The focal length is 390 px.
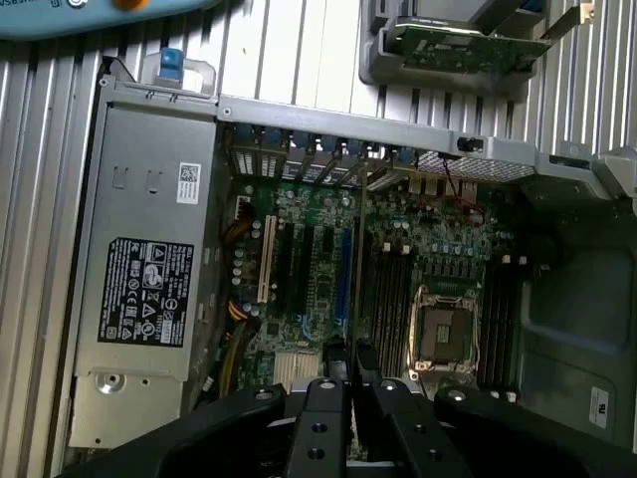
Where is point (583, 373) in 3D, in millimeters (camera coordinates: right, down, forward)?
(239, 117, 349)

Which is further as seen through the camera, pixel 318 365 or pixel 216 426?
pixel 318 365

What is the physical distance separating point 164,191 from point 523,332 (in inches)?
15.68

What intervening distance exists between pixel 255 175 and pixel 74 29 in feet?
0.71

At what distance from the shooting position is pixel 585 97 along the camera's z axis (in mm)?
478

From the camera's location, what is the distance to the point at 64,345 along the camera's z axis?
0.38 m

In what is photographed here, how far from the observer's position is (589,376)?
1.123 feet

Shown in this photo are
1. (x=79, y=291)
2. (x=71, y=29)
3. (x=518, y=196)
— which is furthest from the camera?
(x=518, y=196)

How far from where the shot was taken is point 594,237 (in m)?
0.35

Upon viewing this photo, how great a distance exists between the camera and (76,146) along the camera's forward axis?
388 millimetres

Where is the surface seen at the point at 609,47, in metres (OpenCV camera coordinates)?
(0.366, -0.246, 0.487)

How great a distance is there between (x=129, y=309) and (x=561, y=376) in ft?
1.26

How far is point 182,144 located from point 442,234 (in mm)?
292

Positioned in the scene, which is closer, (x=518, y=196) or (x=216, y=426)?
(x=216, y=426)

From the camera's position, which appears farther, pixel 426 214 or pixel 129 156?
pixel 426 214

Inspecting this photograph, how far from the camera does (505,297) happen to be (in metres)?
0.43

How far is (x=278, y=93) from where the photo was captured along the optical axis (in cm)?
41.9

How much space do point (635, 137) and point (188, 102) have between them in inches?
21.21

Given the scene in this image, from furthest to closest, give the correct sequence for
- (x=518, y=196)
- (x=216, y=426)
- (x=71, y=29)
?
(x=518, y=196) → (x=71, y=29) → (x=216, y=426)

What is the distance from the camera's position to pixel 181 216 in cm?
24.6

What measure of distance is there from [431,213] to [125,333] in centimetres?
31.8

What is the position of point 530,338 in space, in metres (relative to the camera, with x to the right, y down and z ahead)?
(0.232, 0.103, 0.423)

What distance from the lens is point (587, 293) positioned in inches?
14.00
